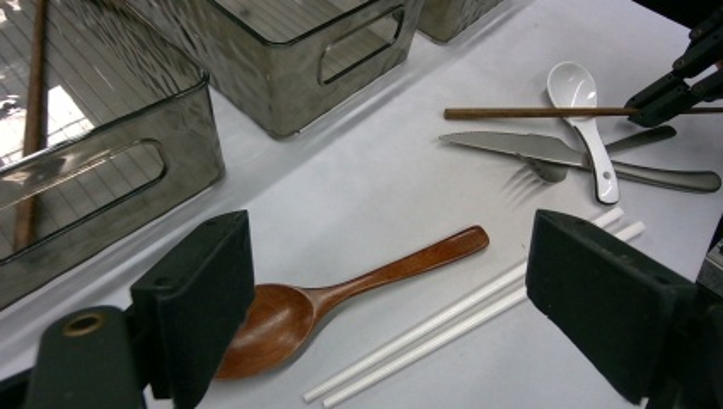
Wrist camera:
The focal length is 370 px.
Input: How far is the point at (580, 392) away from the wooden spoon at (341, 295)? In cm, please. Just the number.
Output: 13.9
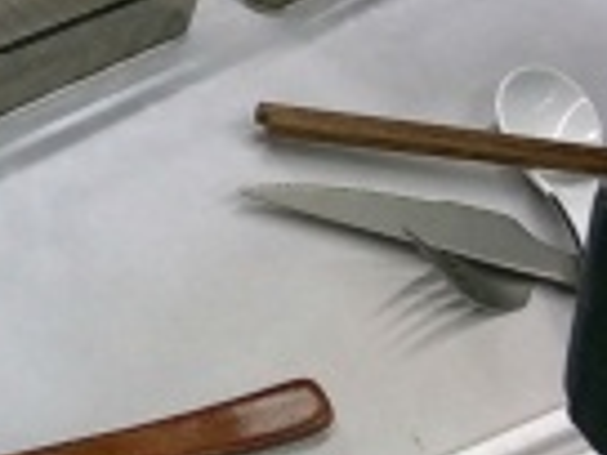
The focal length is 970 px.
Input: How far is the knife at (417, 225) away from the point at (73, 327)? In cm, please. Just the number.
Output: 12.5
